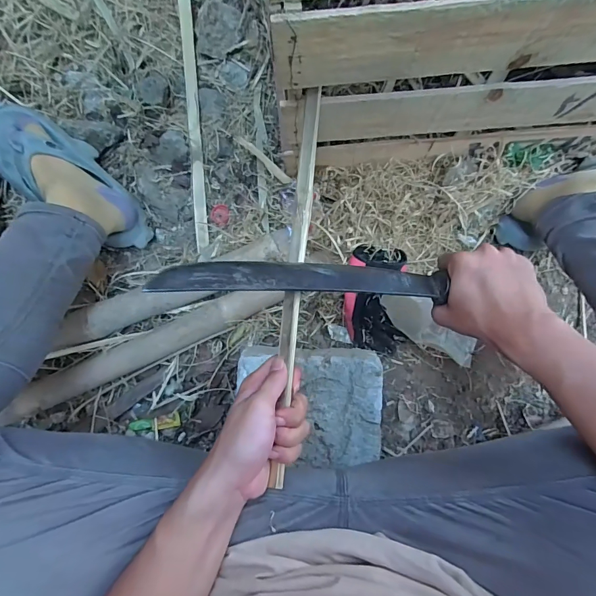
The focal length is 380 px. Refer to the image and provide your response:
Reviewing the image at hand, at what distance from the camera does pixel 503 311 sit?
1.151ft

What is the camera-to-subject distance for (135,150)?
65.5cm

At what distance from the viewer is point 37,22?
644 millimetres

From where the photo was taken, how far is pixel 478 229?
0.603 m

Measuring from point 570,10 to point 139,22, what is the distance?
0.655m

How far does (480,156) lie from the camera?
0.586 m

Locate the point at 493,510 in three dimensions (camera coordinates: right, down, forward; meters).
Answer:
(0.168, 0.182, 0.328)

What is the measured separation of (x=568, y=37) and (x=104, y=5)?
690mm

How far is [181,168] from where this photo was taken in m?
0.659

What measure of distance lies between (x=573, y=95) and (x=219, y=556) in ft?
2.030

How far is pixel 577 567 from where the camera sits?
0.984ft

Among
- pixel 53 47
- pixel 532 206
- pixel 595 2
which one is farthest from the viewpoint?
pixel 53 47

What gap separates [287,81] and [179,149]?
32.9 centimetres

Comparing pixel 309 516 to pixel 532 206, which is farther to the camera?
pixel 532 206

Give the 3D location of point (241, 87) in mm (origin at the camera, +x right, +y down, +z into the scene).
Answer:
(-97, -362, 659)

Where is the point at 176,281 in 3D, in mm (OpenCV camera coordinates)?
(-103, -14, 324)

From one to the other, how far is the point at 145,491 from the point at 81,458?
0.068 metres

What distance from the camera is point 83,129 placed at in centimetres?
63.5

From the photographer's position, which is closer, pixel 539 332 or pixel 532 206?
pixel 539 332

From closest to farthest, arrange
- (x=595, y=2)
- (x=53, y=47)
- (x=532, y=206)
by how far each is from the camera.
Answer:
1. (x=595, y=2)
2. (x=532, y=206)
3. (x=53, y=47)

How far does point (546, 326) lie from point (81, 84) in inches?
30.96

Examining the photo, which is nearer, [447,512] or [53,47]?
[447,512]

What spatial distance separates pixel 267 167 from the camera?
2.075 ft
